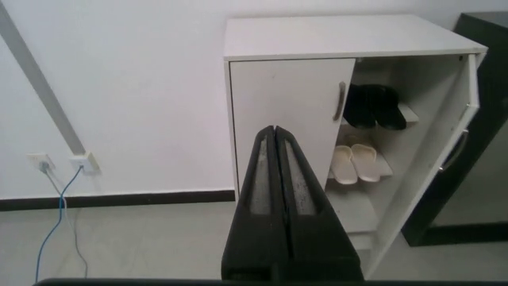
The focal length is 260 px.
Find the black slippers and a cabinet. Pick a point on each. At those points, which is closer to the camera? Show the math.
Black slippers: at (373, 105), depth ≈ 70.3 cm
Cabinet: at (341, 36), depth ≈ 53.4 cm
Depths: 53.4 < 70.3
Closer to the camera: cabinet
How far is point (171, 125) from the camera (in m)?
0.883
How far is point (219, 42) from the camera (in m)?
0.709
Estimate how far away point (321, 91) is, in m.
0.515
